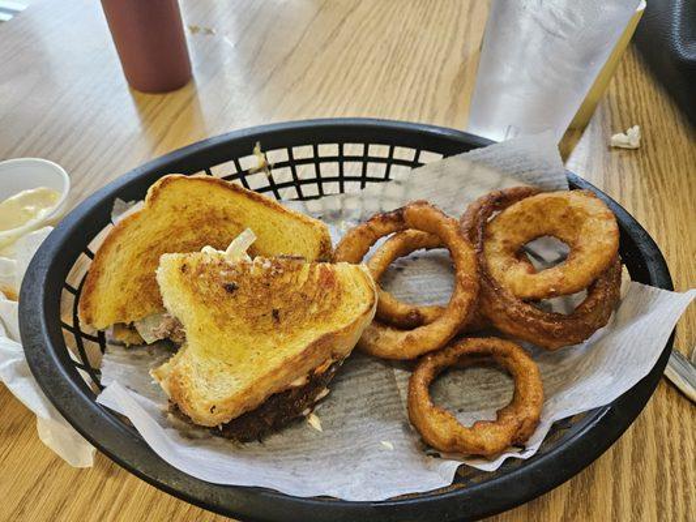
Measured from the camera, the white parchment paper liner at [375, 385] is 34.2 centimeters away.
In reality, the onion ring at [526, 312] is 7.1 centimeters wide.
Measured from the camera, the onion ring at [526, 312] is 32.6 centimeters away.
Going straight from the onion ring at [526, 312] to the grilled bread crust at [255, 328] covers 11.2 centimeters.
